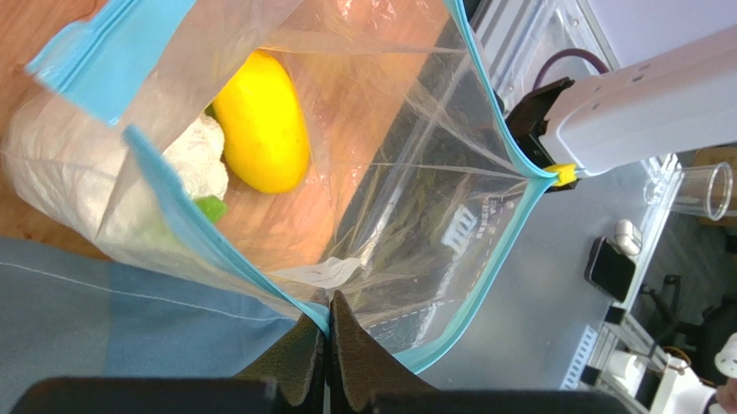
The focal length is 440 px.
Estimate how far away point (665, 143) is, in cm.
27.4
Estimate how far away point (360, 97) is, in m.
0.416
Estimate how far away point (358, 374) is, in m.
0.082
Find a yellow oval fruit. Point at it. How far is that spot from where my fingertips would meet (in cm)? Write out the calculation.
Where the fingertips would meet: pixel (328, 301), depth: about 14.9 cm
Yellow oval fruit: pixel (258, 108), depth: about 28.6 cm
Forward = object depth - fingertip depth = 28.6 - 14.9 = 13.7 cm
Right of the fingertips: about -4.7 cm
Down from the fingertips: about -10.9 cm
Total distance = sqrt(forward^2 + right^2 + down^2) = sqrt(13.7^2 + (-4.7)^2 + (-10.9)^2) = 18.1 cm
